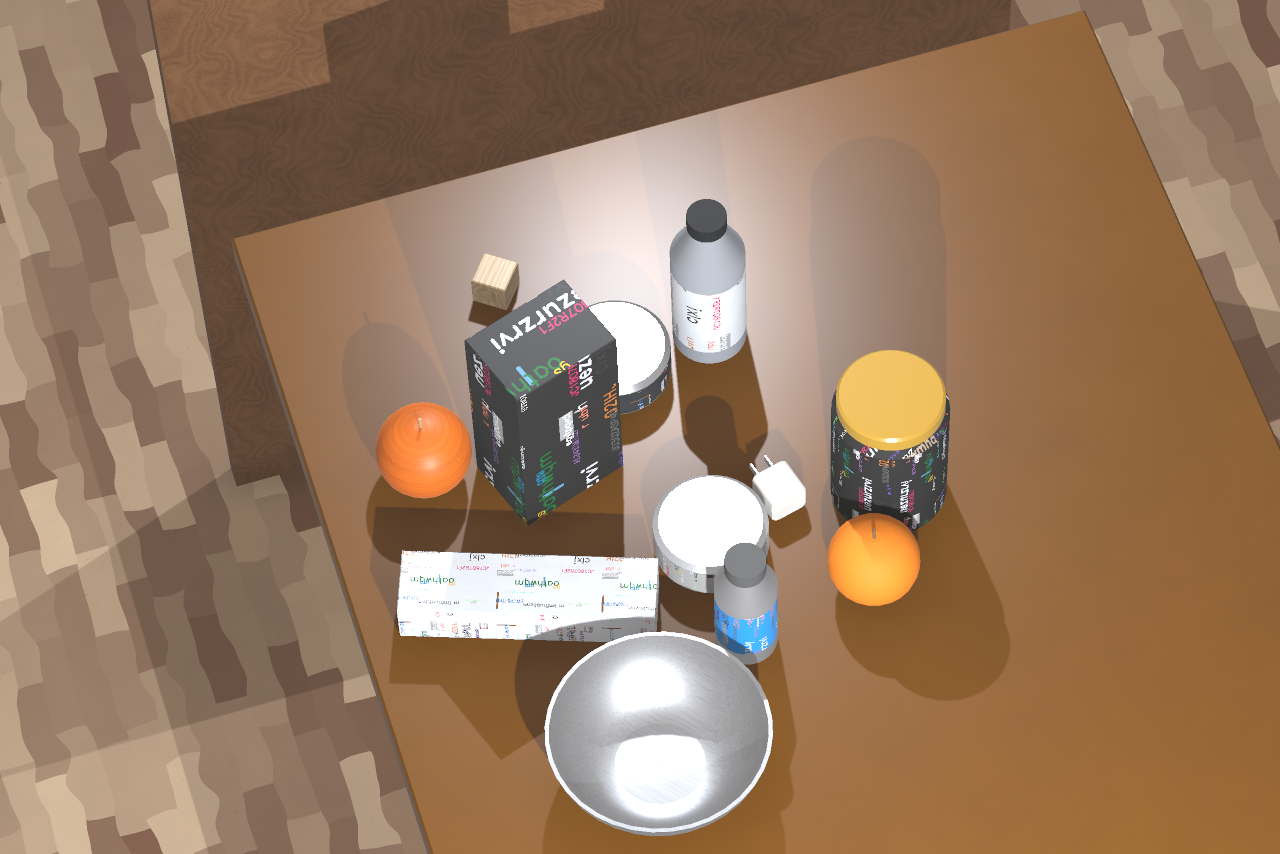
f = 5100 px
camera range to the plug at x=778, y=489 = 12.3 ft
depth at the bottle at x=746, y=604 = 11.9 ft
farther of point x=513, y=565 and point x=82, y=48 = point x=82, y=48
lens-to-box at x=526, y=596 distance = 12.1 ft
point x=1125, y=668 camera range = 12.1 ft
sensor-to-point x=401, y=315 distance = 12.7 ft
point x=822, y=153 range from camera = 12.9 ft
